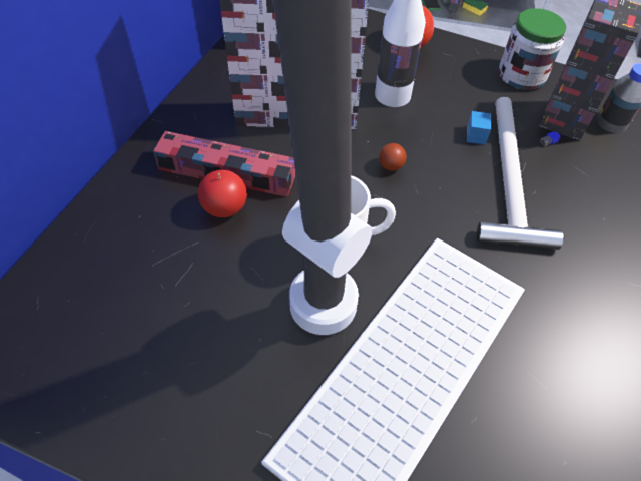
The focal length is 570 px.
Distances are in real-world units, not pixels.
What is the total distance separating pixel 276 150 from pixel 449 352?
397mm

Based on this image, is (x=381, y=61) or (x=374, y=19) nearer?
(x=381, y=61)

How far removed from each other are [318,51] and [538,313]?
1.618 feet

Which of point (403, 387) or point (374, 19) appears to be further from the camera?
point (374, 19)

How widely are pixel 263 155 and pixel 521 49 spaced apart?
0.455 metres

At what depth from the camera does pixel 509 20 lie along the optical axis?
2.587 meters

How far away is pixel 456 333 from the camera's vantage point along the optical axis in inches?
26.23

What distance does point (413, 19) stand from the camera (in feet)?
2.621

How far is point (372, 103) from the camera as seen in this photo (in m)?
0.924

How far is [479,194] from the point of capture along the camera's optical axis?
2.675ft

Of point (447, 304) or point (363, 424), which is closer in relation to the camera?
point (363, 424)

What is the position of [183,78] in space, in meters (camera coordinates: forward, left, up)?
(0.979, 0.233, 0.276)

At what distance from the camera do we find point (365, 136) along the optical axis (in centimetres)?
87.9

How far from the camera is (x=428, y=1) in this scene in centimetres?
264.0

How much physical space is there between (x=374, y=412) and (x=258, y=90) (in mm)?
480

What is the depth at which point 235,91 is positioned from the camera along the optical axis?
2.720 feet

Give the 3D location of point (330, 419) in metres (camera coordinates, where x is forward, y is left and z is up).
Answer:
(0.604, -0.010, -0.191)
